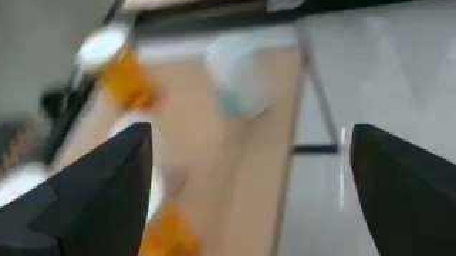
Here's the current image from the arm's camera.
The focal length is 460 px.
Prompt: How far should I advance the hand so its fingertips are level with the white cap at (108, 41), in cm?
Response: 26.4 cm

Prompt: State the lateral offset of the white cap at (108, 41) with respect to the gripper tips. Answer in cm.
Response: left 9.6 cm

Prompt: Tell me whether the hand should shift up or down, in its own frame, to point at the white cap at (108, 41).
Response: down

